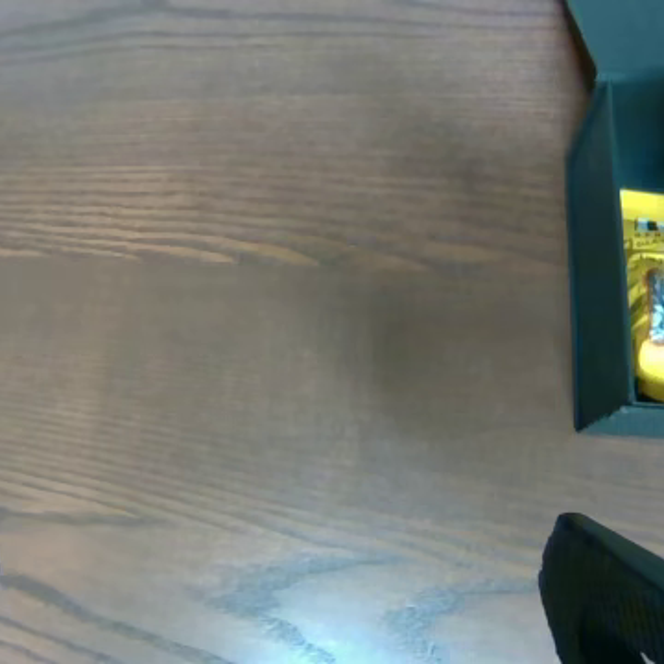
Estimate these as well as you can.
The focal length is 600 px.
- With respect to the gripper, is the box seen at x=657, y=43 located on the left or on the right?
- right
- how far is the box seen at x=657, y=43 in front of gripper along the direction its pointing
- 28.9 cm
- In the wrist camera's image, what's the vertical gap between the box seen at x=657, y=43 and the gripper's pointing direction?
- 7.1 cm up
